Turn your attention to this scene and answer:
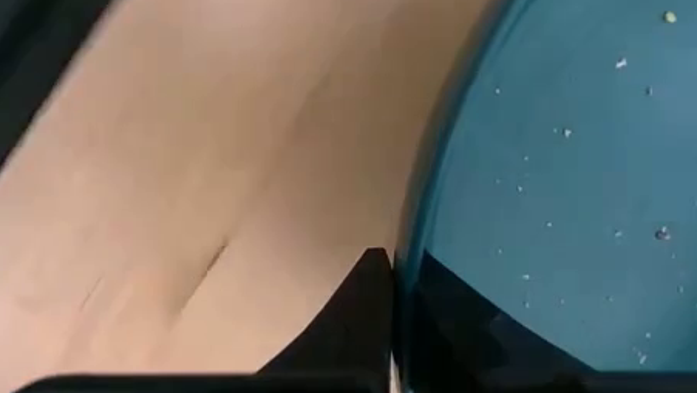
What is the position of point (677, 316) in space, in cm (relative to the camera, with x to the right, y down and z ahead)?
(10.6, 3.9, 16.0)

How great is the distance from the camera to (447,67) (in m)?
0.144

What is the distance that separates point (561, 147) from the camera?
0.125 m

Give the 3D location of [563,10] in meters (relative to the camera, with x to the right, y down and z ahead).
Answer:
(0.049, -0.042, 0.110)

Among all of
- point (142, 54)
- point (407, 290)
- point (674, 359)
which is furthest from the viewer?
point (674, 359)

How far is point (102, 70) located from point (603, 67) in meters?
0.118

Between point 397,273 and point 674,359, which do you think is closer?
point 397,273

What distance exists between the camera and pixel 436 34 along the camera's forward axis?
0.457ft

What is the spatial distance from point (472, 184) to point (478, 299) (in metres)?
0.043

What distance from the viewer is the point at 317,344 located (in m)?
0.064

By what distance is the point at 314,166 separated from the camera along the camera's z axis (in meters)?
0.138

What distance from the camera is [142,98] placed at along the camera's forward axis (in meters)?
0.114

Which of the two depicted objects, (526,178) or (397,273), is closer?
(397,273)

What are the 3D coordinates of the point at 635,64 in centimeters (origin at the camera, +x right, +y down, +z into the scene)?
(7.4, -3.4, 12.5)

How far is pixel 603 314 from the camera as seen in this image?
14.8 centimetres

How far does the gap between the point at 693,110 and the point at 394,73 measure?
8.4 cm

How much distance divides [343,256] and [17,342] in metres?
0.086

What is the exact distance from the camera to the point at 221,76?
11.9 cm

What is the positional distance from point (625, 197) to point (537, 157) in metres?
0.036

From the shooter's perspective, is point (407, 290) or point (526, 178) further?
point (526, 178)

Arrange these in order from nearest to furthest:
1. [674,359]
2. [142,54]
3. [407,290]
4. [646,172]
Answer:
[407,290] < [142,54] < [646,172] < [674,359]

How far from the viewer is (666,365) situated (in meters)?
0.162

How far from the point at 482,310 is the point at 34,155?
0.324 feet
